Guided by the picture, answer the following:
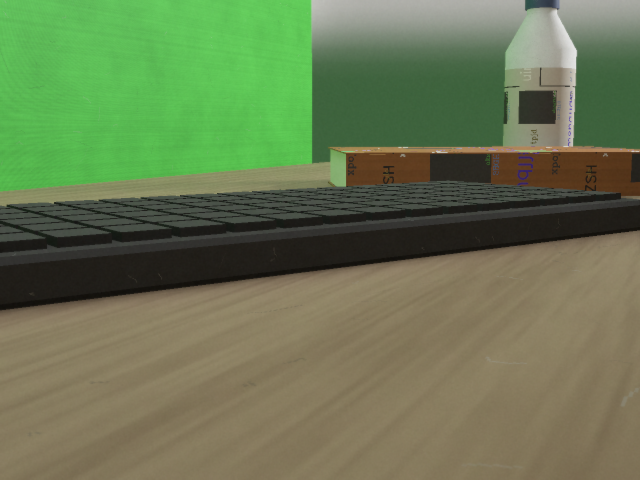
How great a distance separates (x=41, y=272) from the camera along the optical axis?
0.739 ft

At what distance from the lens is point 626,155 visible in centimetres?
57.6

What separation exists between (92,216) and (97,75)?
557mm

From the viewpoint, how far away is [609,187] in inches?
22.77

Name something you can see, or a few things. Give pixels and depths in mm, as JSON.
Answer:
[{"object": "bottle", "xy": [540, 81], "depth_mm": 743}]

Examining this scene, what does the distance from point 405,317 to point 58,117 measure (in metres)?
0.624

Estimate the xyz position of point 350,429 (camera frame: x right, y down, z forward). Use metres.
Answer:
(0.005, 0.030, 0.135)

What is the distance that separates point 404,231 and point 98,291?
11.4cm

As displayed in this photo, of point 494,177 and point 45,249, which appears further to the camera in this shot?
point 494,177

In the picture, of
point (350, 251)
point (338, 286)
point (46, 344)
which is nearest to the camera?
point (46, 344)

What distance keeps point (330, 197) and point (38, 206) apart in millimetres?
120

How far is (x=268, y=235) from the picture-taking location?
269 mm

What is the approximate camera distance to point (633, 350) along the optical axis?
0.597ft

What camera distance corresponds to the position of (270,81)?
1116 mm

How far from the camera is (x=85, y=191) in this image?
626 mm

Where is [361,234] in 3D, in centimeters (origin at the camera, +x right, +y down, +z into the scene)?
(1.4, -0.2, 28.9)

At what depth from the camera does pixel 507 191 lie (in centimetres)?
40.2

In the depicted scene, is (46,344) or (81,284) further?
(81,284)
